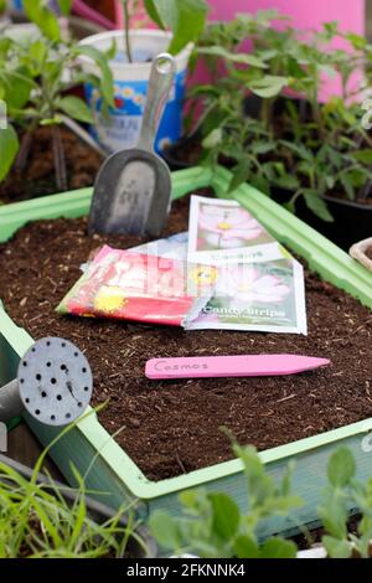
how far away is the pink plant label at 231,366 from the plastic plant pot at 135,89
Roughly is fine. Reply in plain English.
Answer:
The 3D distance between the plastic plant pot at 135,89 and the pink plant label at 231,366 comes to 0.5m.
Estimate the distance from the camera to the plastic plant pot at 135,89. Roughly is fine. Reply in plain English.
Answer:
The z-distance from the camera to the plastic plant pot at 135,89 is 1.6m.
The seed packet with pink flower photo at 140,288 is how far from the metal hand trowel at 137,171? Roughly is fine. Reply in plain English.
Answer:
A straight line from the metal hand trowel at 137,171 to the seed packet with pink flower photo at 140,288 would be 0.2m long.
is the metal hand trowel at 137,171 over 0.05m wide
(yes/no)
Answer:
Yes.
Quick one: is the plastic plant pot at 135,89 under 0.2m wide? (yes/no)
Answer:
Yes.
